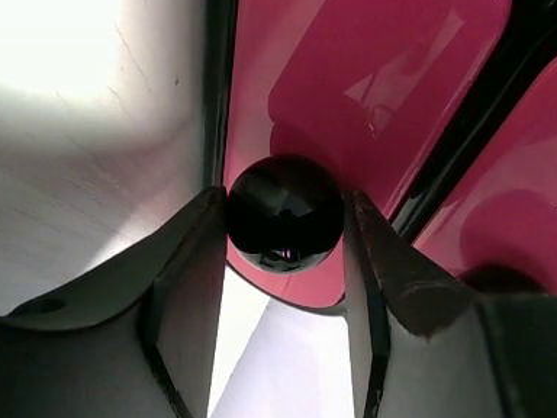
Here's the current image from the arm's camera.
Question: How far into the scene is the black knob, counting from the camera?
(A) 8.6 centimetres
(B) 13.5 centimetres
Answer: B

